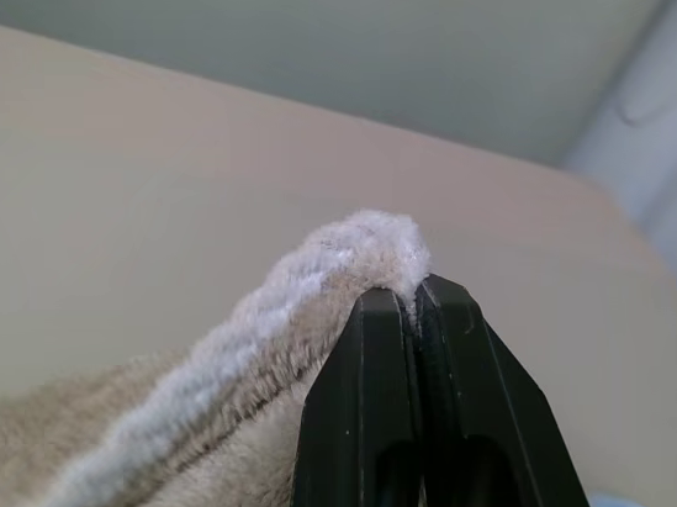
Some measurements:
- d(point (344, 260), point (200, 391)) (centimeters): 4.0
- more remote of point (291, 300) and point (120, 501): point (291, 300)
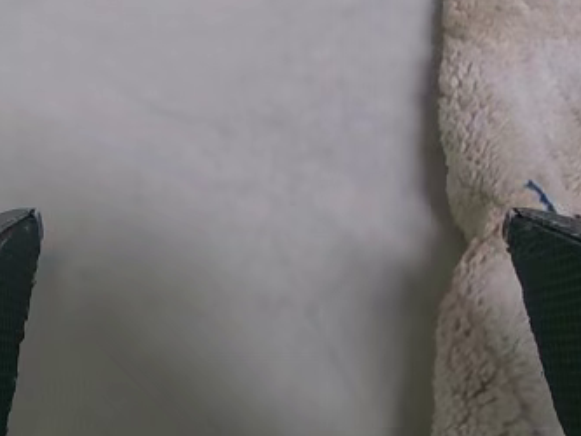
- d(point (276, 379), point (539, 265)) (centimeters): 4.8
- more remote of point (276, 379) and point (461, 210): point (461, 210)
